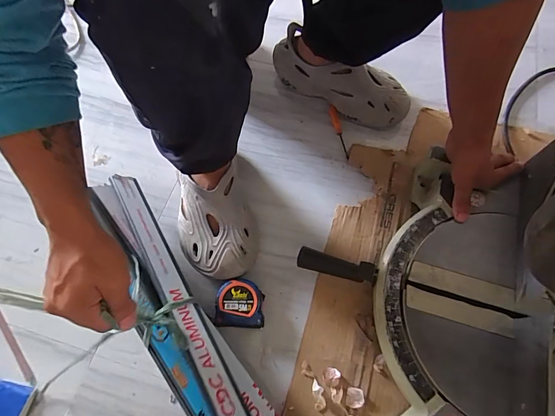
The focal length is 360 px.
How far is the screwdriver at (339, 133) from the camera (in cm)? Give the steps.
Edges: (332, 105), (346, 160)
Actual size across the line of sight ≈ 10.3 cm
Apparent size = sqrt((346 - 332)^2 + (160 - 105)^2) = 57 px
Distance from the camera = focal length * actual size / apparent size = 360 * 10.3 / 57 = 65.1 cm
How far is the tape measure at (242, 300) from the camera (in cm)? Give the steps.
Edges: (215, 303), (262, 303)
Actual size across the line of sight ≈ 6.9 cm
Apparent size = 262 - 215 = 47 px
Distance from the camera = focal length * actual size / apparent size = 360 * 6.9 / 47 = 52.9 cm
